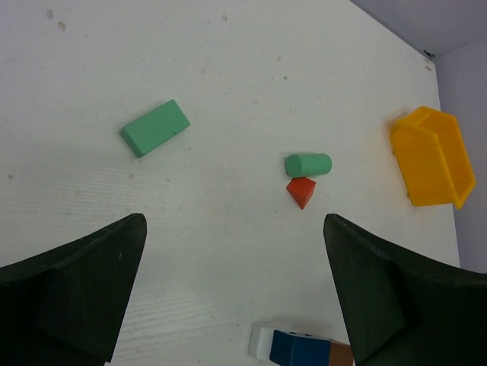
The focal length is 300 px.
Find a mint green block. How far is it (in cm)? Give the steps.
Pixel: (151, 130)
Opposite edges: (128, 144), (180, 110)
Size in the image = sqrt((180 - 128)^2 + (144 - 110)^2) = 62 px
Physical size ≈ 5.9 cm
Depth = focal length * physical size / size in the image = 300 * 5.9 / 62 = 28.5 cm
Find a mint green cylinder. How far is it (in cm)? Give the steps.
Pixel: (300, 164)
Opposite edges: (307, 154), (308, 176)
Size in the image = sqrt((308 - 307)^2 + (176 - 154)^2) = 22 px
Physical size ≈ 2.7 cm
Depth = focal length * physical size / size in the image = 300 * 2.7 / 22 = 36.8 cm
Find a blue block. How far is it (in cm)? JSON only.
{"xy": [293, 348], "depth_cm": 29.8}
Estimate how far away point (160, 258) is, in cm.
27.1
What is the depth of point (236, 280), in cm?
32.0
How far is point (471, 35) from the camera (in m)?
0.73
